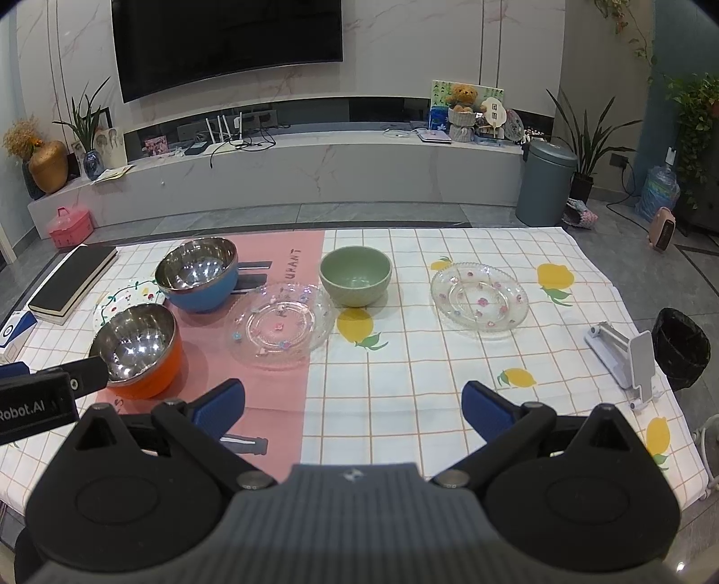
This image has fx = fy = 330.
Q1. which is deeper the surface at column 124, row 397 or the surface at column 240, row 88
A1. The surface at column 240, row 88.

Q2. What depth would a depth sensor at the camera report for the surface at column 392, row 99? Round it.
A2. 1.6 metres.

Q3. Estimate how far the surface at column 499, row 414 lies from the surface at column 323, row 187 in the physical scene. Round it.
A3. 1.6 metres.

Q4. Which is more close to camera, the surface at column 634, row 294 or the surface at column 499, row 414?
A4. The surface at column 499, row 414.

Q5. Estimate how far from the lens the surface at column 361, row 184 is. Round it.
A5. 1.6 metres.

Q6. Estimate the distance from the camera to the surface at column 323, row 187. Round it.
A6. 1.6 metres.

